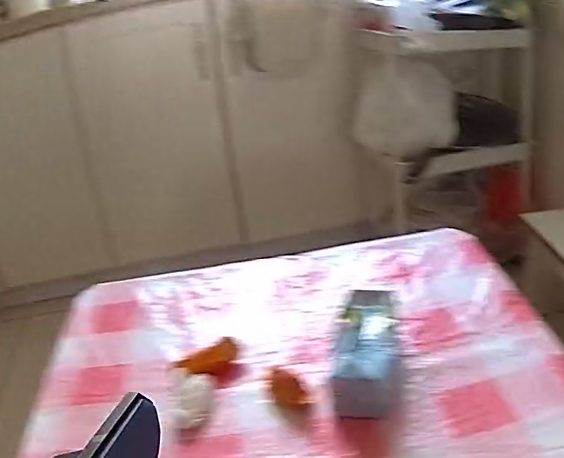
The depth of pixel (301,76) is 1261 mm.
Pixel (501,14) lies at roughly 991 mm from the camera.
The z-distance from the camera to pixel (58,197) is 1334 mm.
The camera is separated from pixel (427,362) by 453 mm.
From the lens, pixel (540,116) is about 1159 mm away.
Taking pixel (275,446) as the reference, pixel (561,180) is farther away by 724 mm.
